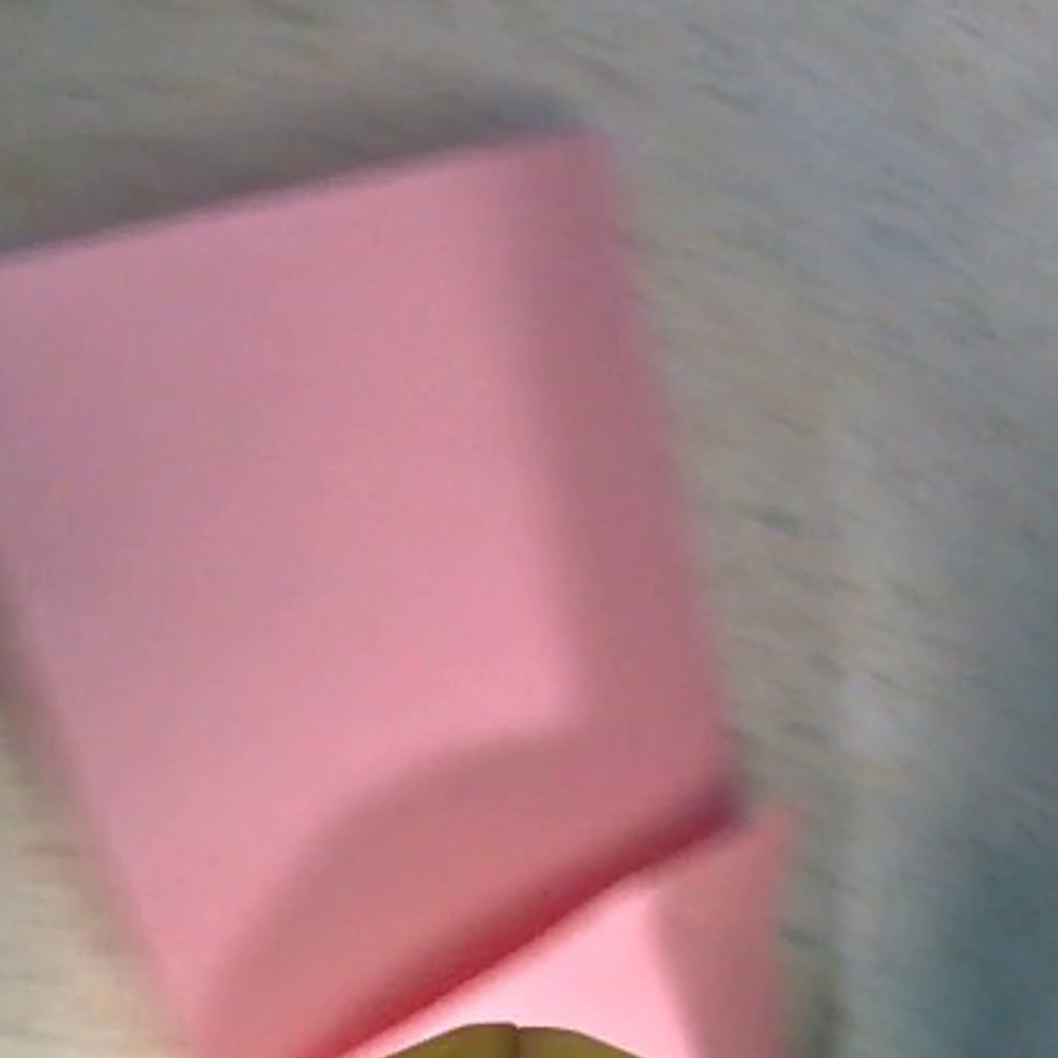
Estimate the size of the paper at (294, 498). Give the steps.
Actual span ≈ 10.6 cm
Edge pixels: (224, 207), (417, 1009)
Span in the image = √((417 - 224)² + (1009 - 207)²) = 825 px
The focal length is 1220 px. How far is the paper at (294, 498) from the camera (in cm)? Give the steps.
Distance from the camera = focal length · actual span / span in the image = 1220 · 10.6 / 825 = 15.7 cm
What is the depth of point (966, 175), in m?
0.225
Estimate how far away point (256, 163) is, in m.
0.140
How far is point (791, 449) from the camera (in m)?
0.203
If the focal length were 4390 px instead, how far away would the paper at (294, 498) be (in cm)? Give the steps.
Distance from the camera = focal length · actual span / span in the image = 4390 · 10.6 / 825 = 56.4 cm
